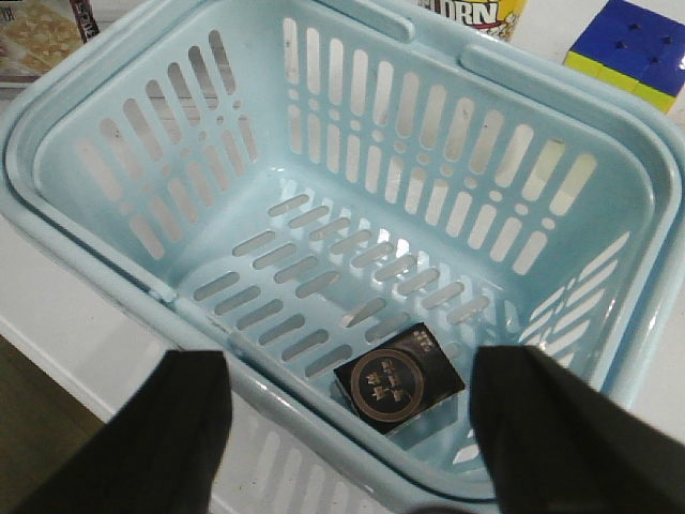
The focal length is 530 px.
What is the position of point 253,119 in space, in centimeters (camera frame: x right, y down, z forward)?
(-6.8, -9.9, 41.9)

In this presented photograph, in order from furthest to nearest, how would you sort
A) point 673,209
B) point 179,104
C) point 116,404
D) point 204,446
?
1. point 116,404
2. point 179,104
3. point 673,209
4. point 204,446

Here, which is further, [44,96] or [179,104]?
[179,104]

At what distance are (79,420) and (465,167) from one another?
1097 mm

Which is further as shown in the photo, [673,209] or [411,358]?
[411,358]

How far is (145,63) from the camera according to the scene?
31.3cm

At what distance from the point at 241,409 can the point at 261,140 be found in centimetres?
21.5

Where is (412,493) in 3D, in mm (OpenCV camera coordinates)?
(25, 86, 184)

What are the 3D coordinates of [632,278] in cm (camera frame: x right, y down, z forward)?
(12.5, 1.5, 22.7)

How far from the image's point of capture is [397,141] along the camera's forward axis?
37.7cm

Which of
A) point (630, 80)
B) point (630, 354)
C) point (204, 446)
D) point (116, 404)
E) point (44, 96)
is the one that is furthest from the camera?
point (630, 80)

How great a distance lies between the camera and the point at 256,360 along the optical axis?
0.683 ft

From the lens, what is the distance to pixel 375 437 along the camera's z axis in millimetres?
193

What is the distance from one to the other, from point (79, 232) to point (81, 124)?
90mm

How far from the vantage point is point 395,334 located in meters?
0.40

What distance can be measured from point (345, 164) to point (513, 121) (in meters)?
0.16

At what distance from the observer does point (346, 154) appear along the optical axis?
16.60 inches

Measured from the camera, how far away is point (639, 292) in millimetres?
222

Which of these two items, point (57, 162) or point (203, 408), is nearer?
point (203, 408)

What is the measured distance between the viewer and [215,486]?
14.03 inches

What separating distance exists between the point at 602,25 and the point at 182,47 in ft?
1.12

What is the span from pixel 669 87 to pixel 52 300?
1.670 feet

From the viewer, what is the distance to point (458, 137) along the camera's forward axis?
343mm
